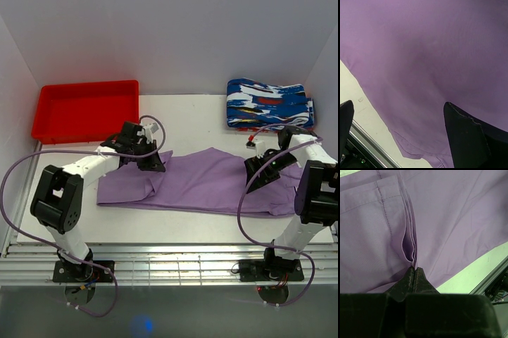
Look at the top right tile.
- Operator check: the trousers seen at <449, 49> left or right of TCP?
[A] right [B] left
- [A] right
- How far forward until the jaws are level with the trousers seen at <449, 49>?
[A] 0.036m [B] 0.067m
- [A] 0.036m
